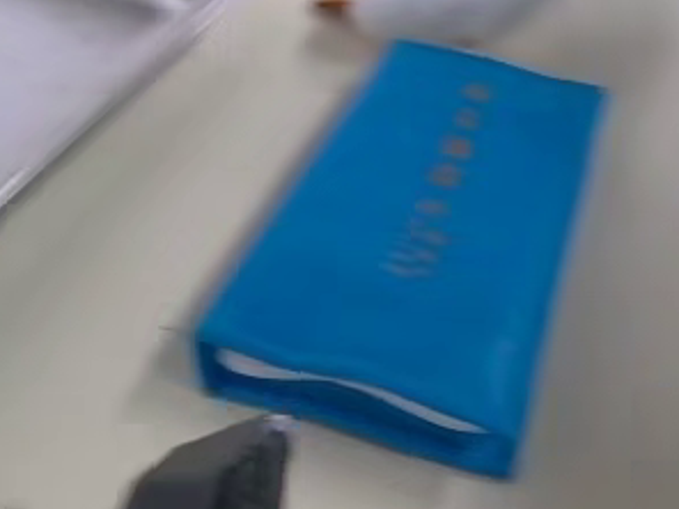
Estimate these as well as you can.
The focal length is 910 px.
**Question:** I want to know how far the spot at pixel (453, 150) is from the spot at pixel (134, 443). Measure in millimeters.
**Answer:** 136

**Question:** farther from camera: the spot at pixel (512, 329) or the spot at pixel (512, 152)?
**Answer:** spot at pixel (512, 152)

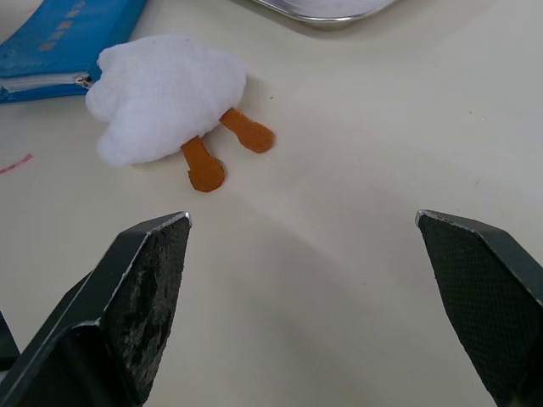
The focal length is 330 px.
**Question:** I want to know how far the spot at pixel (473, 236) is from the spot at pixel (129, 132). Measure in millimeters.
**Answer:** 157

**Question:** farther from camera: the spot at pixel (260, 156) or the spot at pixel (65, 52)?
**Answer:** spot at pixel (65, 52)

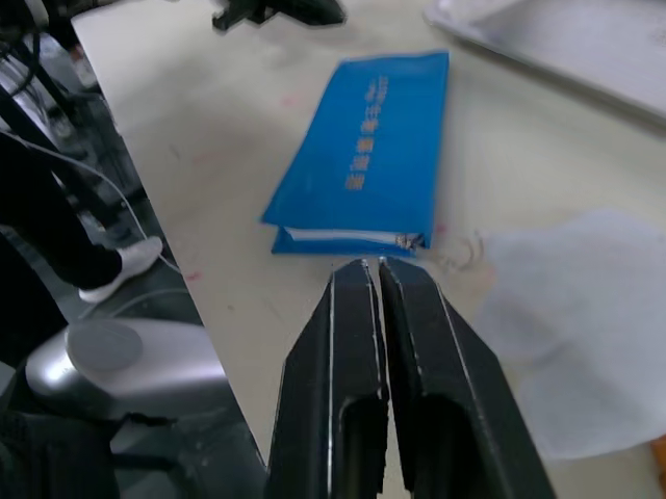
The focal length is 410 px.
**Question:** I want to know how far the spot at pixel (569, 267) is from the spot at pixel (401, 243). Measure in millimeters.
**Answer:** 75

**Question:** farther from camera: the spot at pixel (459, 127) or the spot at pixel (423, 262)?
**Answer:** spot at pixel (459, 127)

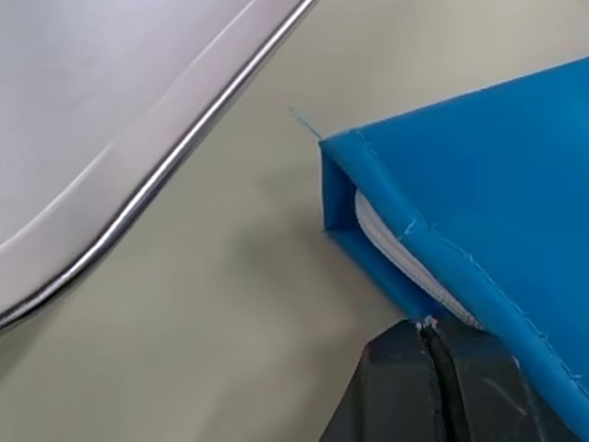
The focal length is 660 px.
**Question:** I want to know how far the spot at pixel (430, 277) is from the spot at pixel (581, 263). Measure in millimeters.
**Answer:** 24

**Question:** farther from camera: the spot at pixel (581, 263) or the spot at pixel (357, 390)?
**Answer:** spot at pixel (581, 263)

